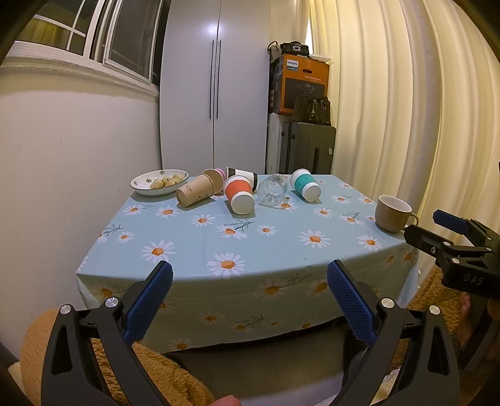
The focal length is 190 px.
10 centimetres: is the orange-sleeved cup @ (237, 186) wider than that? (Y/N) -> N
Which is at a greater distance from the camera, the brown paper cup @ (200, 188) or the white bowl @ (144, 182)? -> The white bowl
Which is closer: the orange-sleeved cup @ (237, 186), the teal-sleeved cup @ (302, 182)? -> The orange-sleeved cup
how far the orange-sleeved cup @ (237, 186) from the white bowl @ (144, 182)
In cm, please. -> 37.7 centimetres
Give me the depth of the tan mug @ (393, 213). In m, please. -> 0.367 metres
